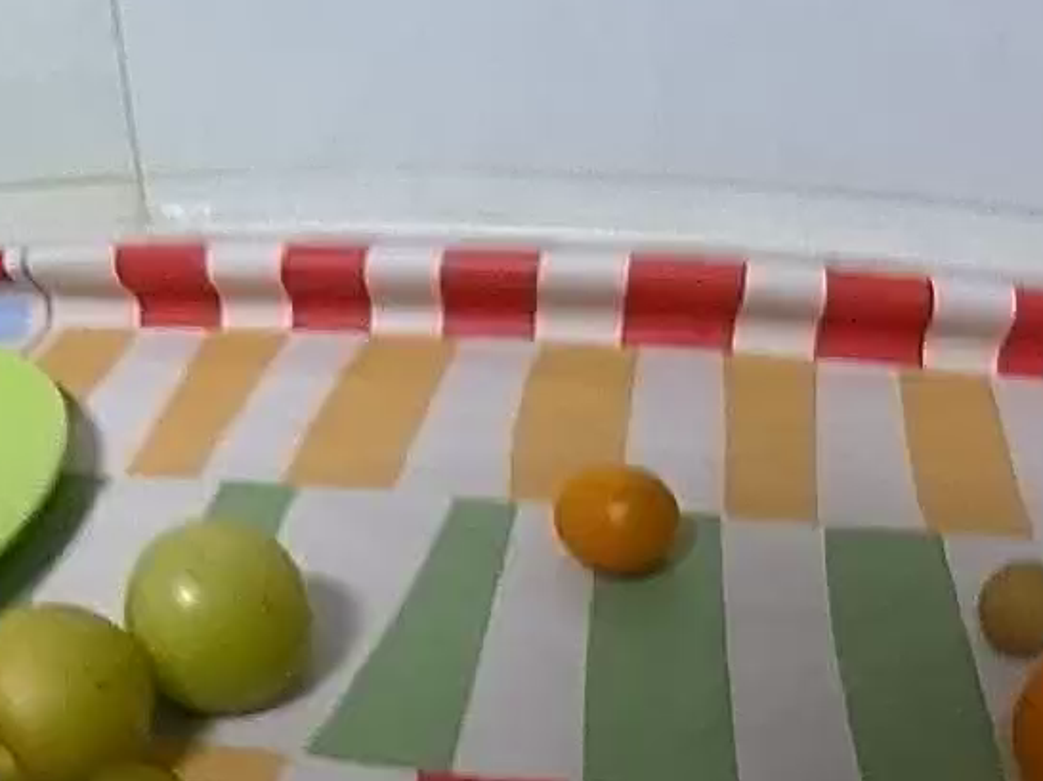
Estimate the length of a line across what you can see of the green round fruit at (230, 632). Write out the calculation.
Physical size ≈ 5.0 cm
Endpoints: (178, 528), (267, 705)
Size in the image = sqrt((267 - 178)^2 + (705 - 528)^2) = 198 px
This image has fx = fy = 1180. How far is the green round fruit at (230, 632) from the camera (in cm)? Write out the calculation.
Distance from the camera = focal length * physical size / size in the image = 1180 * 5.0 / 198 = 29.8 cm
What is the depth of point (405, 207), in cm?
45.7
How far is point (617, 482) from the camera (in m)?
0.33
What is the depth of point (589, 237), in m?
0.44
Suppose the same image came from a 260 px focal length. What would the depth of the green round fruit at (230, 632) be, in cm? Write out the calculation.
Distance from the camera = focal length * physical size / size in the image = 260 * 5.0 / 198 = 6.6 cm
